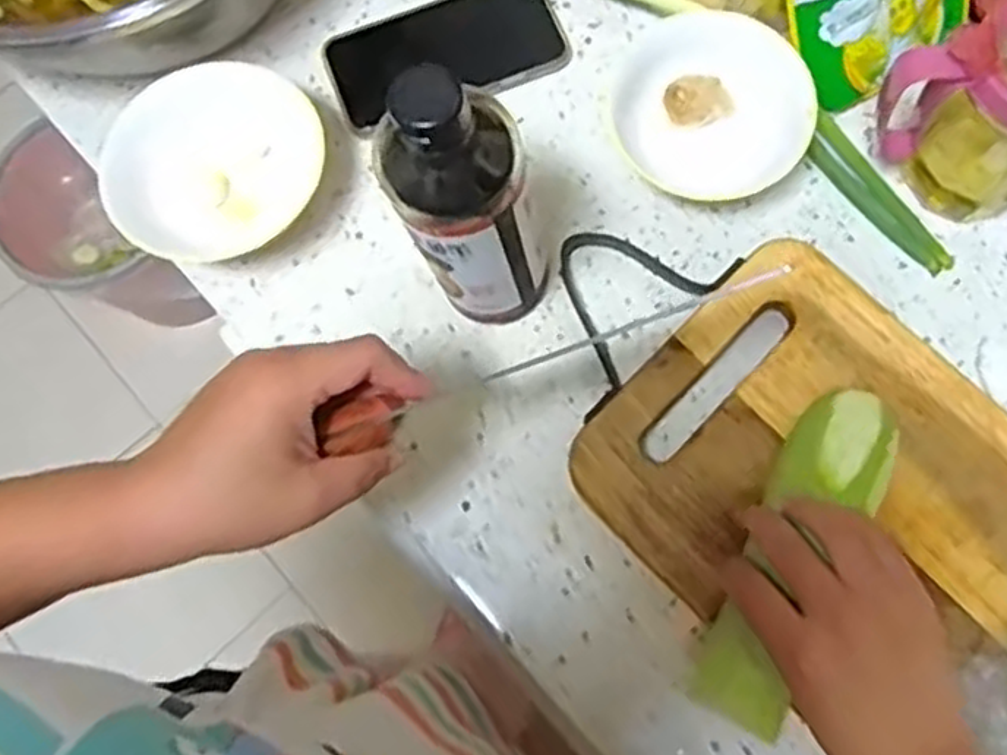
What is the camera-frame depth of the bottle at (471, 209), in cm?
45.4
